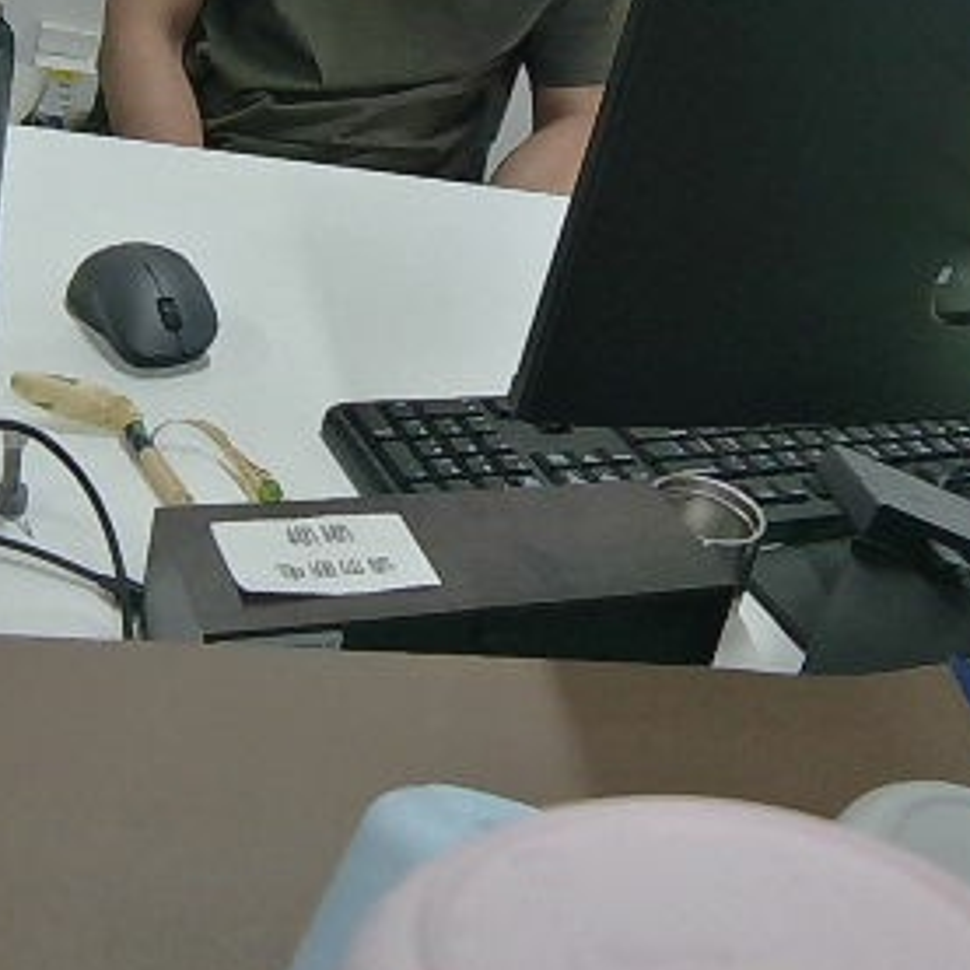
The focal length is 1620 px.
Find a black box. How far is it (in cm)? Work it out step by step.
Position in the image: (555, 572)
Edges: (152, 551), (737, 577)
Size in the image = sqrt((737 - 152)**2 + (577 - 551)**2) = 586 px
Actual size ~ 23.8 cm
Distance = focal length * actual size / size in the image = 1620 * 23.8 / 586 = 65.8 cm
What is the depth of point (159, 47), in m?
1.445
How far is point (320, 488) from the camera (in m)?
0.795
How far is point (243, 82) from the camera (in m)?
1.450
